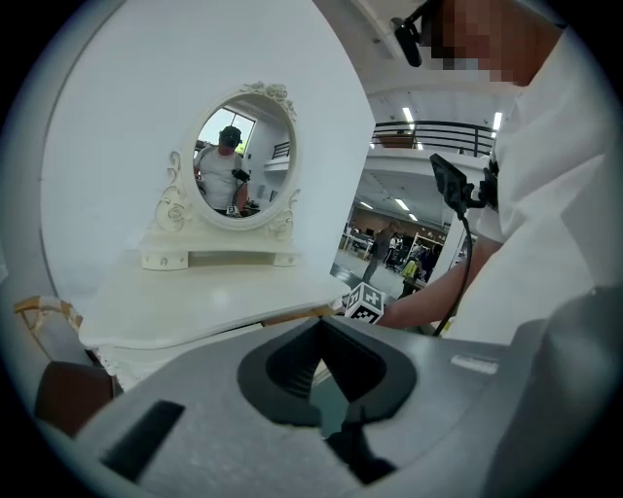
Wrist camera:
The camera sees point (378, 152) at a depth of 2.502 meters.
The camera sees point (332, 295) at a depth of 0.666 meters.
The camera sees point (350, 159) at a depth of 1.035 meters.
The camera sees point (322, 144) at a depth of 0.804 meters.
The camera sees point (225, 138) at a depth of 0.491 meters.
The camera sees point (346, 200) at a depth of 1.172 meters.
